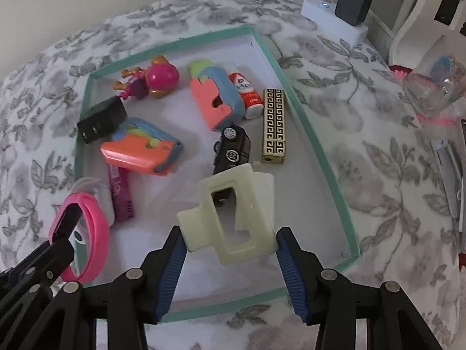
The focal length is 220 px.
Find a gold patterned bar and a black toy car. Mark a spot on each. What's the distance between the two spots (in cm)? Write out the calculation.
Gold patterned bar: at (273, 125), depth: about 20.3 cm
Black toy car: at (232, 146), depth: about 17.9 cm
Offset in the image plane: about 4.5 cm
Depth offset = 20.3 - 17.9 = 2.4 cm
Straight-line distance = sqrt(offset in the image plane^2 + depth offset^2) = sqrt(4.5^2 + 2.4^2) = 5.1 cm
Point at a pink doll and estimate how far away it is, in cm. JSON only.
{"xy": [152, 79], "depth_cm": 21.9}
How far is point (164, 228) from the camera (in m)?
0.189
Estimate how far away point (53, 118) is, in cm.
25.8
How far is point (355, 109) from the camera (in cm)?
22.6
